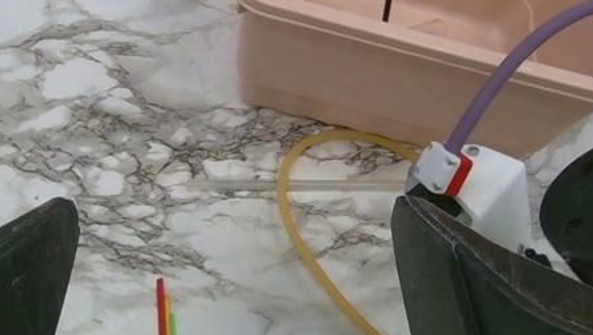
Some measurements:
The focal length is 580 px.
If I'm looking through this camera, how far away is point column 164, row 135 (millimetres)? 451mm
Range to point column 529, row 79 (millimetres)? 368mm
Point column 420, row 91 and point column 413, row 258: which one is nearer to the camera? point column 413, row 258
Camera-to-point column 337, row 88 range (millimetres)? 430mm
Report the depth value at point column 295, row 156. Report lengths in millimetres. 465mm
